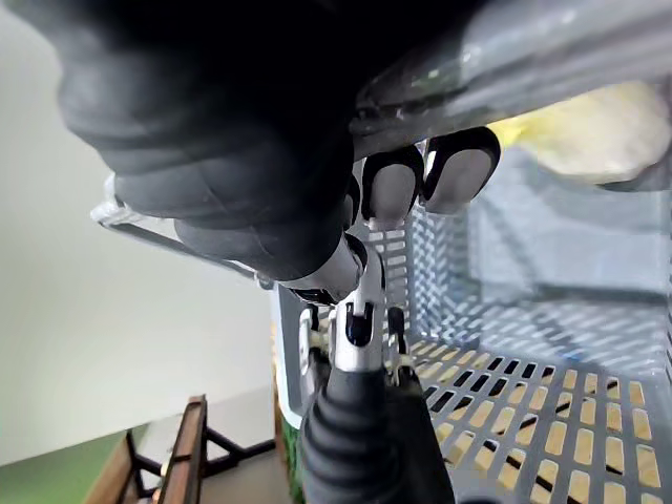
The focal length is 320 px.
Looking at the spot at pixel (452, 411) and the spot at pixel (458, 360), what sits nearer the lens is the spot at pixel (452, 411).
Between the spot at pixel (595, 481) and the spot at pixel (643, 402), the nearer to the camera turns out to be the spot at pixel (595, 481).
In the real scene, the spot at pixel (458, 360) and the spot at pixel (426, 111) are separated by 31.7 cm, point to point.
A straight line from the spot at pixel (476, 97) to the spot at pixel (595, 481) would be 23.8 cm long.
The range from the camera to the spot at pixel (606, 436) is 20.5 cm.
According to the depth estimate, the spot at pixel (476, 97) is 6.6 cm from the camera.
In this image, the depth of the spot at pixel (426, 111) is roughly 7.2 cm.
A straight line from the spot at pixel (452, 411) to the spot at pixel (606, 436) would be 9.9 cm long.
